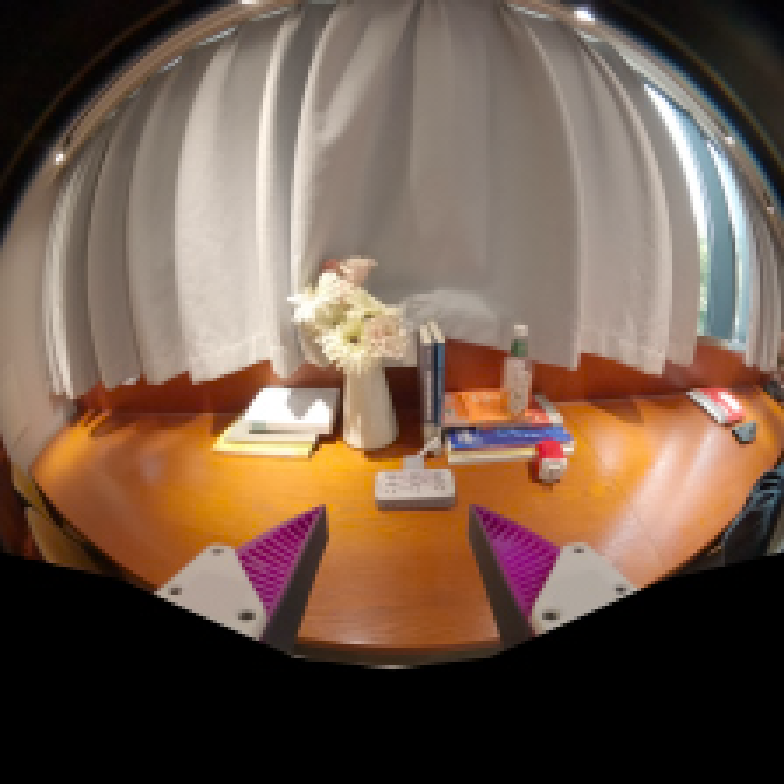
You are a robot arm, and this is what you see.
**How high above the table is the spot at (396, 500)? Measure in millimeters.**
26 mm

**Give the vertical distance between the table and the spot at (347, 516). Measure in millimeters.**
0 mm

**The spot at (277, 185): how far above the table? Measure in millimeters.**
577 mm

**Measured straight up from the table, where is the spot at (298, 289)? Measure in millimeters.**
356 mm

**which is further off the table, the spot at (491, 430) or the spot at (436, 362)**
The spot at (436, 362)

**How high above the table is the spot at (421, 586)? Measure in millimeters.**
0 mm

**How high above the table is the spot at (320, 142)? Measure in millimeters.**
650 mm

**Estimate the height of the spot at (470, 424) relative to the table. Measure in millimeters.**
45 mm

